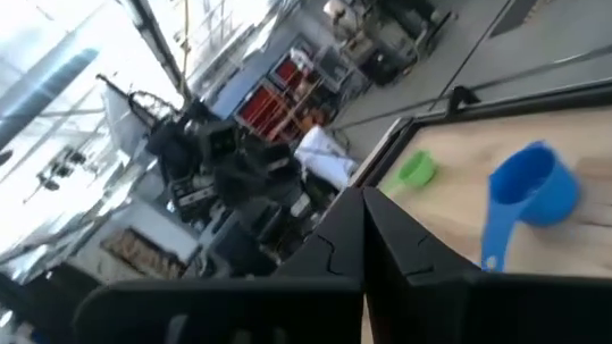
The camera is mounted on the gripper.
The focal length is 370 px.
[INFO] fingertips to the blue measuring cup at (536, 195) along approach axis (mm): 203
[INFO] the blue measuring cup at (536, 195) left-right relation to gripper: right
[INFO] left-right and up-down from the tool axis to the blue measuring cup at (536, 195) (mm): 186 to the right, 108 down
